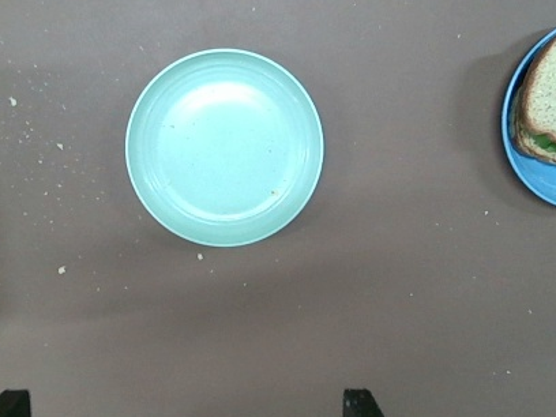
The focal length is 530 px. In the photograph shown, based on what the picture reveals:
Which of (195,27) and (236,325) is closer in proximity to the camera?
(195,27)

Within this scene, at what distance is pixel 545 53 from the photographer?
523mm

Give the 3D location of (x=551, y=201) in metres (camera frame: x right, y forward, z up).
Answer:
(0.281, 0.577, 0.008)

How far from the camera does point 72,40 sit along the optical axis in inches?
20.04

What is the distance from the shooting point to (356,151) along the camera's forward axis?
0.57m

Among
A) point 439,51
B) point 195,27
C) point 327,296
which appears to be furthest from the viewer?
point 327,296

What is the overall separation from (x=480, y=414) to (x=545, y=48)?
41.1 cm

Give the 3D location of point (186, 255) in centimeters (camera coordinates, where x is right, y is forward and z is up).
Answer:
(-10.0, 56.6, -5.1)

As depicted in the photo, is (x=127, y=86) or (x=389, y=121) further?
(x=389, y=121)

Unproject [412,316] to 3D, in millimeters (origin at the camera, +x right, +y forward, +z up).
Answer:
(148, 609, -121)

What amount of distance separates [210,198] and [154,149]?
0.08 m

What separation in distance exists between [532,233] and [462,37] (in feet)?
0.74

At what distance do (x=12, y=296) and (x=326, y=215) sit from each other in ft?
1.16

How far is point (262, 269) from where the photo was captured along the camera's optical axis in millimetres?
579

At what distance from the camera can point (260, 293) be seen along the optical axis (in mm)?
584

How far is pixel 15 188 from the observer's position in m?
0.53

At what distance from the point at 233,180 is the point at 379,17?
221 millimetres

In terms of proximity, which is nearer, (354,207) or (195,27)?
(195,27)

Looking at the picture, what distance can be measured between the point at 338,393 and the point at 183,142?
335 millimetres

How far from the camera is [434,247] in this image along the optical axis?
0.60 metres

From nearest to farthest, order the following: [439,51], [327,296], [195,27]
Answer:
1. [195,27]
2. [439,51]
3. [327,296]

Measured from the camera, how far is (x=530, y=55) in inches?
21.94

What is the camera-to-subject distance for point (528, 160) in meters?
0.58
